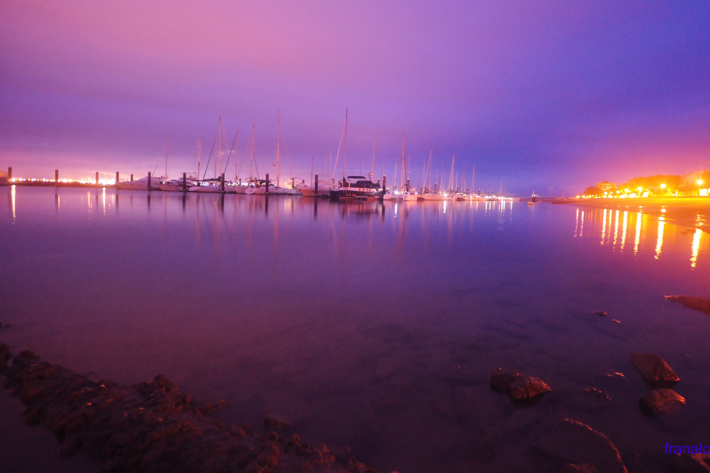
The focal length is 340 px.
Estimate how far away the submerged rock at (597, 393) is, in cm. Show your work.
Edge pixels: (583, 390), (611, 399)
Actual size ≈ 33.8 cm
Size in pixels = √((611 - 583)² + (399 - 390)²) = 29 px
Depth = focal length × actual size / size in pixels = 340 × 33.8 / 29 = 396.3 cm
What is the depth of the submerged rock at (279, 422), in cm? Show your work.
Edge pixels: (263, 417), (289, 426)
Actual size ≈ 26.0 cm
Size in pixels = √((289 - 263)² + (426 - 417)²) = 28 px
Depth = focal length × actual size / size in pixels = 340 × 26.0 / 28 = 315.7 cm
